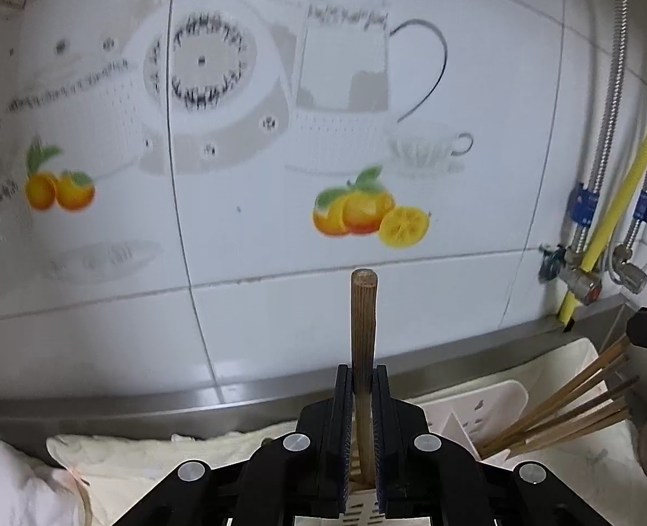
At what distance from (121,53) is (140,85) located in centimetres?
2.9

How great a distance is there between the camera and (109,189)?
0.666 feet

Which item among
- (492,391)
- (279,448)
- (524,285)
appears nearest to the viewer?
(279,448)

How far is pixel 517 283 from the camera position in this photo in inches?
13.70

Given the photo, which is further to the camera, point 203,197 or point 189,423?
point 189,423

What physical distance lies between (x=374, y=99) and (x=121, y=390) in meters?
0.342

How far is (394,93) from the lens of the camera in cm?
22.2

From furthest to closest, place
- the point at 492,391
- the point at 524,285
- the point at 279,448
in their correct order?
the point at 524,285 → the point at 492,391 → the point at 279,448

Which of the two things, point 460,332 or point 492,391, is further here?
point 460,332

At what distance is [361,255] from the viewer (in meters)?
0.280

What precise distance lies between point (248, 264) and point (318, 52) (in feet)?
0.535

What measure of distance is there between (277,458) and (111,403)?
11.73 inches

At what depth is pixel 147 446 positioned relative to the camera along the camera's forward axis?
0.256 meters

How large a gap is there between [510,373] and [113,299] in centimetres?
44.9

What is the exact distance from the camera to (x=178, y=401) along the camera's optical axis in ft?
0.929

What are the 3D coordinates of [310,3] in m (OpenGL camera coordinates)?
(-0.014, 0.173, -0.178)

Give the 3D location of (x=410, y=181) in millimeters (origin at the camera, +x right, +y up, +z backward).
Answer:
(68, 65, -259)

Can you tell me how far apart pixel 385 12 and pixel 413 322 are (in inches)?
11.08

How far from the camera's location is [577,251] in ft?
0.990

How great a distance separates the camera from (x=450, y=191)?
10.70 inches

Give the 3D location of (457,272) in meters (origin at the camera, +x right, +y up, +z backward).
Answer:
(0.130, -0.008, -0.315)

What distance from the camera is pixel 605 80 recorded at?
0.795 ft

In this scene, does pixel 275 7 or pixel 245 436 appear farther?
pixel 245 436
